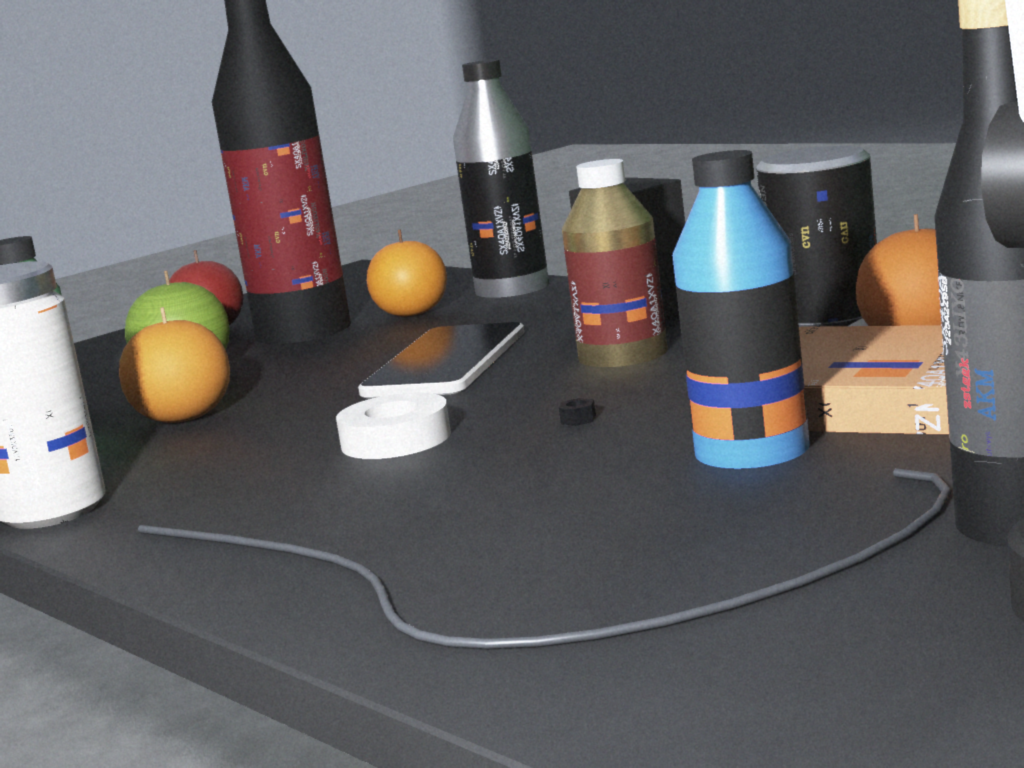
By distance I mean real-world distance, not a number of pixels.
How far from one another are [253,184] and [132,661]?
50.01 inches

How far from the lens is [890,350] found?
2.943ft

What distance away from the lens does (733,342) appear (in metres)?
0.80

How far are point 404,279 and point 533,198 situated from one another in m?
0.13

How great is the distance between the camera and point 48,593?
823mm

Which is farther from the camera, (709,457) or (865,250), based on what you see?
(865,250)

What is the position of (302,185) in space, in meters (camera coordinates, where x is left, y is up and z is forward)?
(0.157, 0.149, 1.210)

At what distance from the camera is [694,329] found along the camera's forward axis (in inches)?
31.91

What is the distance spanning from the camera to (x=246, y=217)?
1216mm

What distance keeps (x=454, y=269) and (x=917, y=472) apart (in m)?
0.72

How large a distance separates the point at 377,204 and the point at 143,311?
5.15 m

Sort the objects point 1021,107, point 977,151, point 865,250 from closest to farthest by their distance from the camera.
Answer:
point 1021,107
point 977,151
point 865,250

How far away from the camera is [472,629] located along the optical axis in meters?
0.67

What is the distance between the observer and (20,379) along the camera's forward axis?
85.5cm

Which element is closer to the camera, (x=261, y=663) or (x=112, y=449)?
(x=261, y=663)

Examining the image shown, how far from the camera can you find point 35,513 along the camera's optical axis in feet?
2.87

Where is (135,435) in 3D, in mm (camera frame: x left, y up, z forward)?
(243, -33, 1039)
